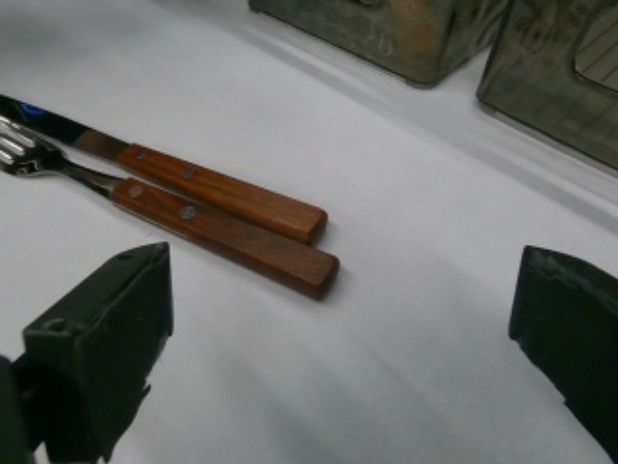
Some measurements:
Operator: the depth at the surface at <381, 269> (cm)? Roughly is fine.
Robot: It's 15 cm away.
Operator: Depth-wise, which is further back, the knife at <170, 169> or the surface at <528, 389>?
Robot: That would be the knife at <170, 169>.
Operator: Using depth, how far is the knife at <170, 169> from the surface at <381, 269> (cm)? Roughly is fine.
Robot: They're about 10 cm apart.
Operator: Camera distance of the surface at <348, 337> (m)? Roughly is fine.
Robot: It's 0.14 m away.
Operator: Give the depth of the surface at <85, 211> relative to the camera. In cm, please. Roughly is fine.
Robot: About 17 cm.
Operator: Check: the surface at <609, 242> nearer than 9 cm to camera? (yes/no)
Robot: no
